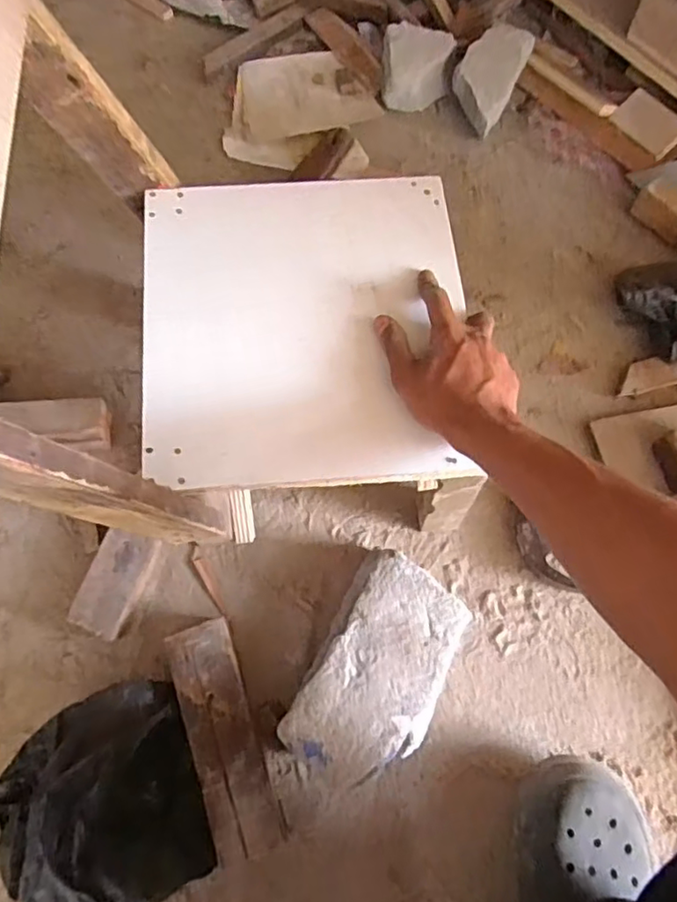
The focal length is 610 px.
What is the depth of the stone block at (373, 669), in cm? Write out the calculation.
Opposite edges: (439, 583), (335, 785)
True size ≈ 22.0 cm
Size in the image = √((439 - 335)² + (785 - 583)²) = 227 px
Distance from the camera = focal length × true size / size in the image = 610 × 22.0 / 227 = 59.1 cm
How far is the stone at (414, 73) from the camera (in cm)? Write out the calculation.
Opposite edges: (409, 23), (409, 113)
True size ≈ 12.9 cm
Size in the image = 113 - 23 = 90 px
Distance from the camera = focal length × true size / size in the image = 610 × 12.9 / 90 = 87.4 cm
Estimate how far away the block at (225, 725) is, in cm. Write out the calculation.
Opposite edges: (196, 625), (255, 857)
True size ≈ 22.7 cm
Size in the image = √((255 - 196)² + (857 - 625)²) = 239 px
Distance from the camera = focal length × true size / size in the image = 610 × 22.7 / 239 = 57.9 cm
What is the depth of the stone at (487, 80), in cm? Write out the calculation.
Opposite edges: (528, 31), (478, 137)
True size ≈ 16.9 cm
Size in the image = √((528 - 478)² + (137 - 31)²) = 117 px
Distance from the camera = focal length × true size / size in the image = 610 × 16.9 / 117 = 88.1 cm
